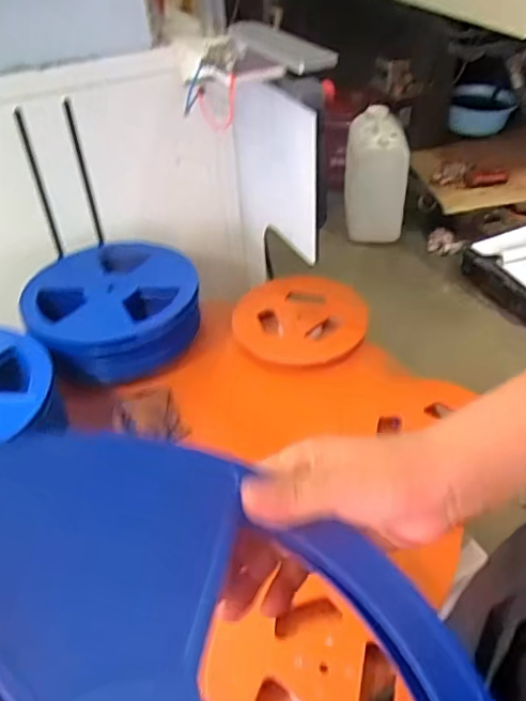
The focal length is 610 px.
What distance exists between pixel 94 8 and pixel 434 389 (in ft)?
3.08

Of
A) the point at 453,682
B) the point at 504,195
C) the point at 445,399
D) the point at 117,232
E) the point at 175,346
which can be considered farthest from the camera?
the point at 504,195

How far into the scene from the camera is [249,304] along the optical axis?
1.28 metres

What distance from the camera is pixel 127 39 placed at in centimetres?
119.5

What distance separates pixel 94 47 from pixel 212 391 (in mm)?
736

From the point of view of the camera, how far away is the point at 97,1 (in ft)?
3.67

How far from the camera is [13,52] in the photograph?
1265mm

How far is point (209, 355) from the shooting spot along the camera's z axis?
118.3cm

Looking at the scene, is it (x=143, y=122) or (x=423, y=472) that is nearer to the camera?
(x=423, y=472)

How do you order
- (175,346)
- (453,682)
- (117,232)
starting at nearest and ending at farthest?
(453,682) → (175,346) → (117,232)

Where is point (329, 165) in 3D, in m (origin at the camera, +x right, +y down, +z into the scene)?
(0.297, -0.823, 2.661)

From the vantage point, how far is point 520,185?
2346 millimetres

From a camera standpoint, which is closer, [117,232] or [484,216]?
[117,232]

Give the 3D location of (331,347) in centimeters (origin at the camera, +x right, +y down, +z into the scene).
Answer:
(13.6, -0.6, 119.1)

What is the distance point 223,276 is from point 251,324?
28.8 cm

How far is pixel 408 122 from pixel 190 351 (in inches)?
72.95

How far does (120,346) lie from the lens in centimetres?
108.3

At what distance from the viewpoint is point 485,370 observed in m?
2.09

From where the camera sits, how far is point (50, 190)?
1.26m

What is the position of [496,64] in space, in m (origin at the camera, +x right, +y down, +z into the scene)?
(0.985, -1.206, 2.469)

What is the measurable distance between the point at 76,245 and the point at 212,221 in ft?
0.97

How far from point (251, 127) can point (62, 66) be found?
1.176 feet

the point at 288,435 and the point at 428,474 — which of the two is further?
the point at 288,435
